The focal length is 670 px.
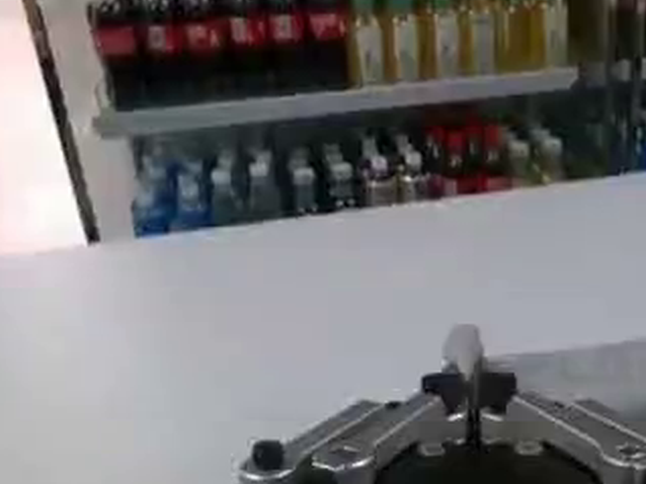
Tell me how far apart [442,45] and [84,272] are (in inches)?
35.90

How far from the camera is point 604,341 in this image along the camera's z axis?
0.329 m

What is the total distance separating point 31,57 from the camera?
176.0cm

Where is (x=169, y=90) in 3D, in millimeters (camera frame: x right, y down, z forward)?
(-266, -269, 1226)

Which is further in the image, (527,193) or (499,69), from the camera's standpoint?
(499,69)

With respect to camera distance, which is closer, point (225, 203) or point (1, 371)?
point (1, 371)

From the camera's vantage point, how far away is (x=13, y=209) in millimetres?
1915

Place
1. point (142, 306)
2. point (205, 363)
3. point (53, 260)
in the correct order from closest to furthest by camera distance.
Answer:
point (205, 363), point (142, 306), point (53, 260)

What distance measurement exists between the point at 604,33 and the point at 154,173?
0.898m

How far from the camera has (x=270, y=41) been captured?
1196 mm

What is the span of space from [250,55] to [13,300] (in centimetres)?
84.7

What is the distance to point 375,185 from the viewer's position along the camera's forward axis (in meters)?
1.285

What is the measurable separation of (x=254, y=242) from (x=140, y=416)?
18.6cm

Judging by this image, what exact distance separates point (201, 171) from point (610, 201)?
3.295 feet

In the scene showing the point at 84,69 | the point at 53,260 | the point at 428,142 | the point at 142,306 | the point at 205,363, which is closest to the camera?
the point at 205,363

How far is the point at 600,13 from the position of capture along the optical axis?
44.10 inches

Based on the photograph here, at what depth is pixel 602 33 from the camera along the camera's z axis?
1126 mm

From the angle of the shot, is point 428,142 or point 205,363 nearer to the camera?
point 205,363

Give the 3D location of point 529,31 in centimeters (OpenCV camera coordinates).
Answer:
(39.5, -40.4, 122.4)

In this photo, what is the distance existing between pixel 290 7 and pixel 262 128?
1.067ft

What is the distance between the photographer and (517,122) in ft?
4.728

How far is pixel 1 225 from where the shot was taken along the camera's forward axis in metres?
1.930

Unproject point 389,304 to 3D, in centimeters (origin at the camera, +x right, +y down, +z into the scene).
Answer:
(4.0, 3.6, 39.0)
